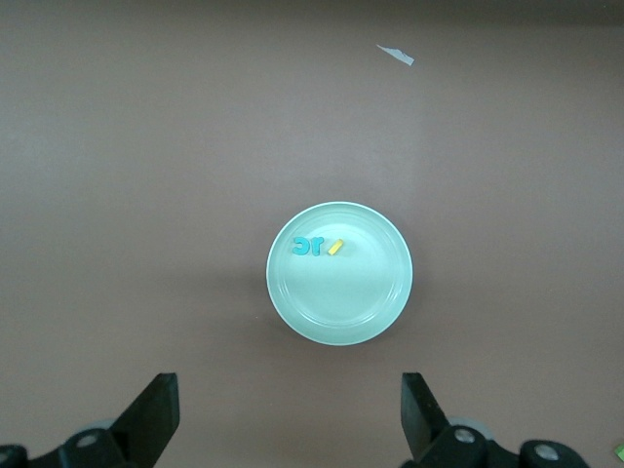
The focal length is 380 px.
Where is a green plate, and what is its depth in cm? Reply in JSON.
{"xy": [341, 297], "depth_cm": 53.3}
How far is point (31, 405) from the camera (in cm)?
56.8
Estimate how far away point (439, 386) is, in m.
0.546
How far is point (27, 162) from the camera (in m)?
0.541
